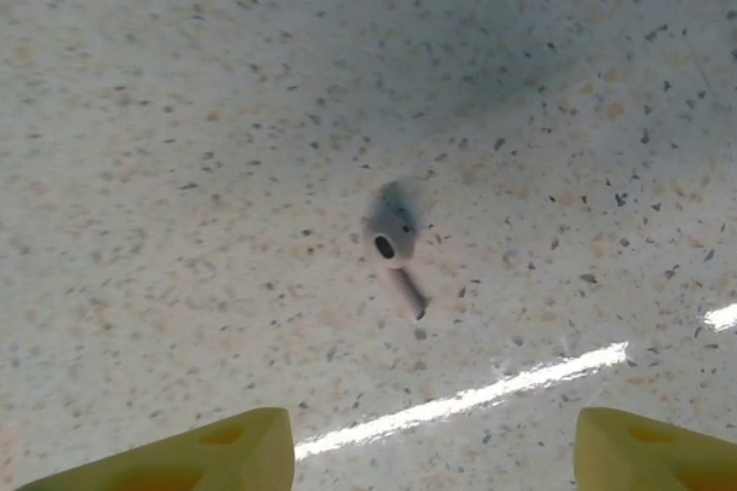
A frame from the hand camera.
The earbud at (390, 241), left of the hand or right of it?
Left
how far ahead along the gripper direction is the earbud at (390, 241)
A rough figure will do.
58 mm
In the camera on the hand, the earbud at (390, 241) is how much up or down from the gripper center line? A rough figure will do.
7 mm up
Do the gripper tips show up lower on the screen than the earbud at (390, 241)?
Yes
